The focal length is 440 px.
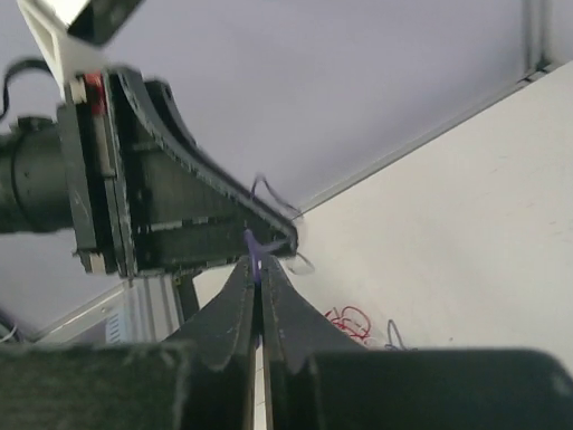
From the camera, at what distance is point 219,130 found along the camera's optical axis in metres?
0.64

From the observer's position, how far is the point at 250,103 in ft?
2.09

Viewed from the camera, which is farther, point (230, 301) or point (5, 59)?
point (5, 59)

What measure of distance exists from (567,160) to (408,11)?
0.978 feet

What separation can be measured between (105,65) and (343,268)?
0.46 m

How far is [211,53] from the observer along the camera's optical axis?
0.57 meters

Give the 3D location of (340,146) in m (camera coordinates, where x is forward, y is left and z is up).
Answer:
(0.739, -0.089, 0.115)

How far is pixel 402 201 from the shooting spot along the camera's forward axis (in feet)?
2.11

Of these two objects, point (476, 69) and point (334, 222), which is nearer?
point (334, 222)

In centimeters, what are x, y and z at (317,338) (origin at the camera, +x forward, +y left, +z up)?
(7.9, -0.6, -2.2)

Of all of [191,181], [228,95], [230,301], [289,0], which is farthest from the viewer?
[228,95]

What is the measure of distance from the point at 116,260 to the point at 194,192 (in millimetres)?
49

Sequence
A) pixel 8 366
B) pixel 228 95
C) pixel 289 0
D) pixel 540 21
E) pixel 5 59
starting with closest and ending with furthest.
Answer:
1. pixel 8 366
2. pixel 5 59
3. pixel 289 0
4. pixel 228 95
5. pixel 540 21

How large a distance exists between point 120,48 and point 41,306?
1.536 ft

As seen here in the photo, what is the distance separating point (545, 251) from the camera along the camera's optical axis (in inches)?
20.13

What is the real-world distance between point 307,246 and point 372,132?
236mm

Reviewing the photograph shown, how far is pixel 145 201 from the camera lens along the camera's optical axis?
205 millimetres

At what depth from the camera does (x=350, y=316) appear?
55.0cm

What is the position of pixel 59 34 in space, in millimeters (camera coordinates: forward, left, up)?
(185, 100, 80)

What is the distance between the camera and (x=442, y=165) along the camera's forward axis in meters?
0.66

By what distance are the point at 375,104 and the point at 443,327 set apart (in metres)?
0.38

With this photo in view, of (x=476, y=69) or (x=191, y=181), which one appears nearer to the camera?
(x=191, y=181)

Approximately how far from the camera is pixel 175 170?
20.5 centimetres
